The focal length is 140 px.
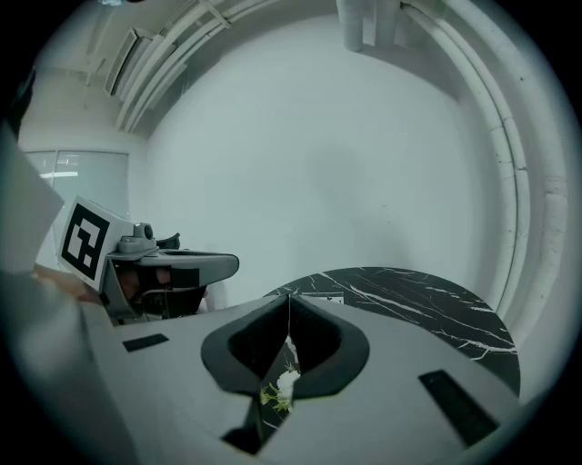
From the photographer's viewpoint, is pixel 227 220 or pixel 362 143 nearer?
pixel 362 143

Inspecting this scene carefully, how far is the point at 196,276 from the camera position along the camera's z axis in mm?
109

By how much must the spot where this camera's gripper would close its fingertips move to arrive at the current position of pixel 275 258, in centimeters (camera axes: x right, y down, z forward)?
(-8.8, 10.9, 68.8)

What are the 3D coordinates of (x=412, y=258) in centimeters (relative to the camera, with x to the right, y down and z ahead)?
(57.9, 13.2, 52.5)

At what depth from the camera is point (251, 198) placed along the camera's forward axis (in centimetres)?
79.7

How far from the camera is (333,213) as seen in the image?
0.65 metres

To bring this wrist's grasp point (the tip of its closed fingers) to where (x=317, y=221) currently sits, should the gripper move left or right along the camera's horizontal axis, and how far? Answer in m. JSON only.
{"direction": "right", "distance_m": 0.140}

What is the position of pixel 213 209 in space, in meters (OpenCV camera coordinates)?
(-0.577, -0.160, 0.932)

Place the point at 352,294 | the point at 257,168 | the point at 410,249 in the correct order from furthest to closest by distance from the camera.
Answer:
1. the point at 257,168
2. the point at 410,249
3. the point at 352,294

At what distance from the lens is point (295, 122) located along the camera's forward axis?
633 mm

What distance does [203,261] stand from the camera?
0.12 metres

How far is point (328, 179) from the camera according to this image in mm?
629

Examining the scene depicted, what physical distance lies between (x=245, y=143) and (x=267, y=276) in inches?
33.74

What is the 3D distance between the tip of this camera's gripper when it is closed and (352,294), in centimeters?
44.6

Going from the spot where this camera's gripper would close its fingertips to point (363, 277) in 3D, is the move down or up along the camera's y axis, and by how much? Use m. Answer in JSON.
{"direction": "down", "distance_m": 0.148}

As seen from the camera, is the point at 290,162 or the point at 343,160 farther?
the point at 290,162

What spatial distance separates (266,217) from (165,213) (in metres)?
1.45

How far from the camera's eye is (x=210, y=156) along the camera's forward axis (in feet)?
2.90

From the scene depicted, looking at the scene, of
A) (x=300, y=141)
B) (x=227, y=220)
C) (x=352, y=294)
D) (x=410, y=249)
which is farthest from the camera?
(x=227, y=220)

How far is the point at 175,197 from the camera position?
3.738 feet

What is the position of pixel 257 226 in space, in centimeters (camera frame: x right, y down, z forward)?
(-20.0, -2.6, 80.8)

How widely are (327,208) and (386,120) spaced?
53.1 cm

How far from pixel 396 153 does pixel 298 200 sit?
52.8 cm

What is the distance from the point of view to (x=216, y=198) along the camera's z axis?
904 millimetres

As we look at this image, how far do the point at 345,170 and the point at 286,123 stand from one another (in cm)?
42.3

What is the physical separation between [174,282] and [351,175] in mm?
696

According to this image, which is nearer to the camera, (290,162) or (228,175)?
(290,162)
